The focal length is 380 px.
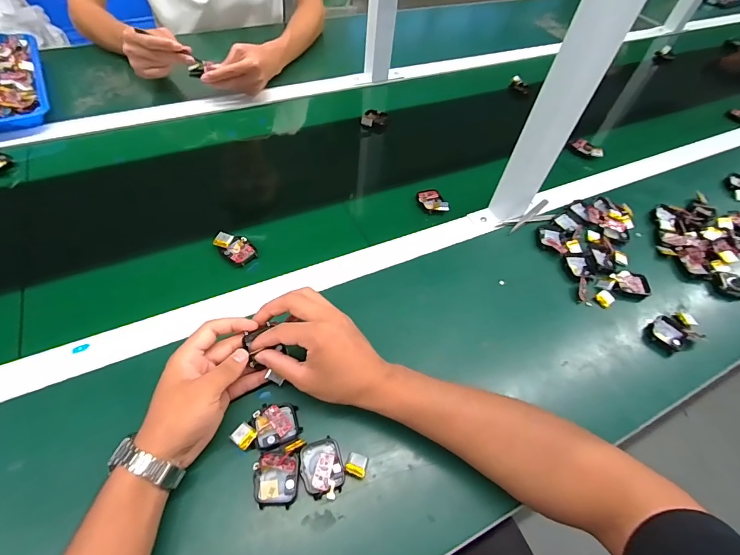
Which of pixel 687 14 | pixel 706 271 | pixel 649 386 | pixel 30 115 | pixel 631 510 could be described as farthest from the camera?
pixel 687 14

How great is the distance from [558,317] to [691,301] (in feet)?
0.623

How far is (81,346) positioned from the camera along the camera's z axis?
405mm

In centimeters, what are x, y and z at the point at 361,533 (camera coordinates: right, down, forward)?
(-0.7, 22.5, 33.3)

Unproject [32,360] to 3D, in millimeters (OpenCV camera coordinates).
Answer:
(-345, 85, 387)

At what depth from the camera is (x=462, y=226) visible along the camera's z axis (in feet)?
1.810

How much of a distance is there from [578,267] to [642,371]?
0.493 feet

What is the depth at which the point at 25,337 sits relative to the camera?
41.0 centimetres

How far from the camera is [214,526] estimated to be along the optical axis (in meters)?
0.323

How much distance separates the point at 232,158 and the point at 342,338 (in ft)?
2.956

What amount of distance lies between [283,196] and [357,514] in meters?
1.055

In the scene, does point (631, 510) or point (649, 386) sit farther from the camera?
point (649, 386)

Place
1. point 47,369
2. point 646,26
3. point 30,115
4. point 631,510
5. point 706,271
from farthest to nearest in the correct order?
1. point 646,26
2. point 30,115
3. point 706,271
4. point 47,369
5. point 631,510

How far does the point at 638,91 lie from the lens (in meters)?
1.077

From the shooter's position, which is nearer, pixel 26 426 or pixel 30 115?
pixel 26 426

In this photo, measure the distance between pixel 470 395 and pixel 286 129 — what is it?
1027 millimetres

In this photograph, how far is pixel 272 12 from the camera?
0.896 m

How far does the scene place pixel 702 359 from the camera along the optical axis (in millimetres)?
455

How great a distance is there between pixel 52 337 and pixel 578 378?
1.973 feet

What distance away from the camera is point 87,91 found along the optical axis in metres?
0.674

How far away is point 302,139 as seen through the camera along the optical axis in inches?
45.91

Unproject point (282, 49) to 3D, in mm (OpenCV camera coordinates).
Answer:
(-168, -440, 731)

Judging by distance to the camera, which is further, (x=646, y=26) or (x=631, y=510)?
(x=646, y=26)
